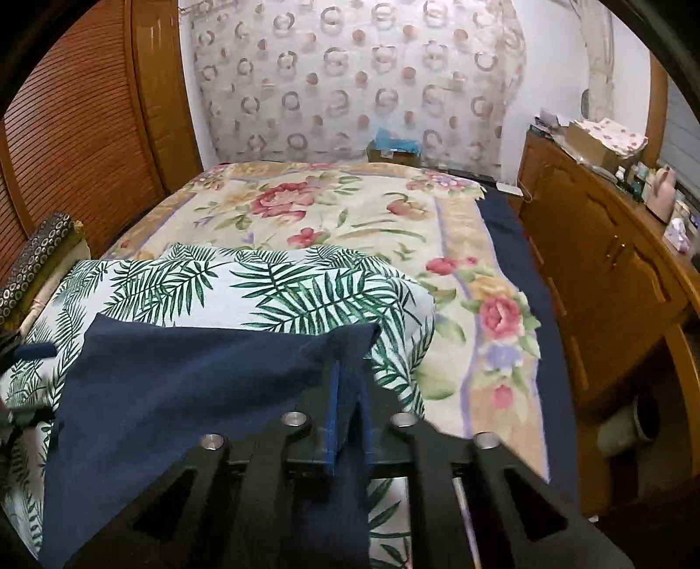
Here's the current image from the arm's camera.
* **distance from camera to the floral bedspread at (350,210) (millimetres):** 842
* **the spot at pixel (491,364) or the spot at pixel (404,471) in front:** spot at pixel (404,471)
* **the spot at pixel (197,168) z distance from camera (millimetres):** 1764
* **depth of the spot at pixel (259,170) (millimetres):** 1138
* **3D dist the spot at pixel (259,170) to the floral bedspread at (350,210) (millimetres):** 611
* **distance between the spot at pixel (271,168) and the spot at pixel (430,210) (millimetres):** 767
* **the spot at pixel (271,168) range from camera (millimetres):** 1152
* **the spot at pixel (476,262) observed depth (millimetres):** 671
